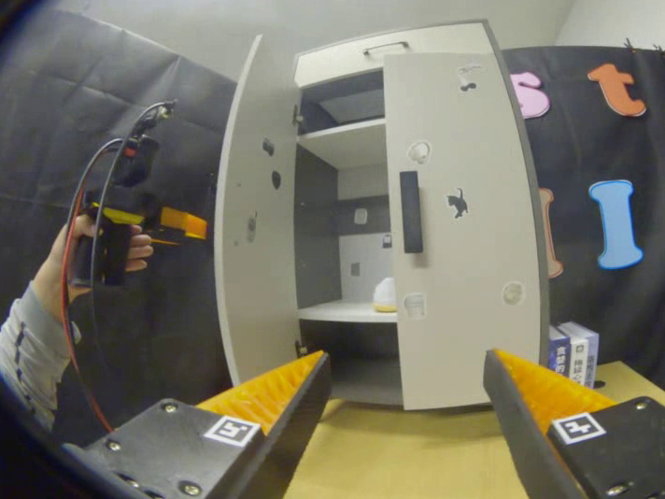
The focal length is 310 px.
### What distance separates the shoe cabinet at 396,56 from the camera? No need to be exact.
50 centimetres.

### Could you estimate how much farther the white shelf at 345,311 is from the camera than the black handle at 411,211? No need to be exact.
16 centimetres.

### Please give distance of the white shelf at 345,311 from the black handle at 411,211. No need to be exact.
30 centimetres.

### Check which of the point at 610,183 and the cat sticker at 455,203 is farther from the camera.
The point at 610,183.

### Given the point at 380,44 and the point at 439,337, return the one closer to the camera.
The point at 439,337.

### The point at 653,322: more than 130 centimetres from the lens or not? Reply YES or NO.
NO.

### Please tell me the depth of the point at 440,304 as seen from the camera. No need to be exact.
47 centimetres.

